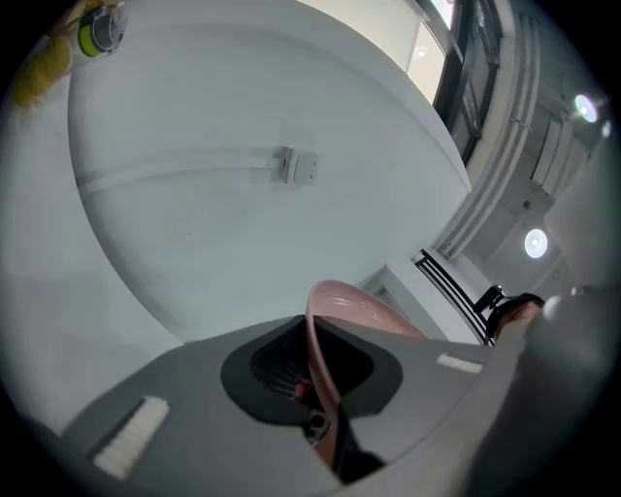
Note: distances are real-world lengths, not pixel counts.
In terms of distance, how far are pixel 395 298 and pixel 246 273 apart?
4.643ft

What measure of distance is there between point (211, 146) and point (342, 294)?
1.170 feet

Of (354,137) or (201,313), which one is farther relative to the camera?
(201,313)

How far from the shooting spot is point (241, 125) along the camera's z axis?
0.765 feet

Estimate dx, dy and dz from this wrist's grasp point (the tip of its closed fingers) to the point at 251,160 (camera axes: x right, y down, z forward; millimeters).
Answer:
(-135, -246, 184)

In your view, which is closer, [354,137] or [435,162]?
[354,137]

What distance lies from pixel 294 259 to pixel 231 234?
0.944ft

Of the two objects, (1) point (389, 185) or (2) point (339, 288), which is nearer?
(2) point (339, 288)

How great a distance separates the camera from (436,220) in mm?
1465

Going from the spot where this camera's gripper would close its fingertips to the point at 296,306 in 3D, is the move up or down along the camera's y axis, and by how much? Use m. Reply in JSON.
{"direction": "down", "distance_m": 0.368}

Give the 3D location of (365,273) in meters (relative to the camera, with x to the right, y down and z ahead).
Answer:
(0.495, 0.242, 1.203)

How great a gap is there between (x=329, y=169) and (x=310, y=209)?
14.0 cm

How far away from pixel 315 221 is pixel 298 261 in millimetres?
203

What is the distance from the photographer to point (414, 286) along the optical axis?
3.980 ft

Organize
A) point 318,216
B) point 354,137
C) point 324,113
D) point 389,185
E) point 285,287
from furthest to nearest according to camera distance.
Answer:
point 285,287 → point 389,185 → point 318,216 → point 354,137 → point 324,113

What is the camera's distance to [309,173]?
34.6 centimetres

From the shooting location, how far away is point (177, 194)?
0.829 feet

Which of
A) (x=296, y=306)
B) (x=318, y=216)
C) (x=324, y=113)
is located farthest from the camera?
(x=296, y=306)

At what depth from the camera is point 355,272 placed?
3.510 feet

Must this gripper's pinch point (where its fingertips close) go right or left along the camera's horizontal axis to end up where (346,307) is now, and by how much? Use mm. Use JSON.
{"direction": "right", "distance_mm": 37}

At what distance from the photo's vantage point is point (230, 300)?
1.902 ft

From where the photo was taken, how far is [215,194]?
0.996 feet

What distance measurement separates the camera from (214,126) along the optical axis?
20.9 centimetres

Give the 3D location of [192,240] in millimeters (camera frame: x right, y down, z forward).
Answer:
(-316, -14, 341)

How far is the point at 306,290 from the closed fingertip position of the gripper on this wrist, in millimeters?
786

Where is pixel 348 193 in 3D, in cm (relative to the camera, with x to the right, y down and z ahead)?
(15.0, -19.0, 51.1)

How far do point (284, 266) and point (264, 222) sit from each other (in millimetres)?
244
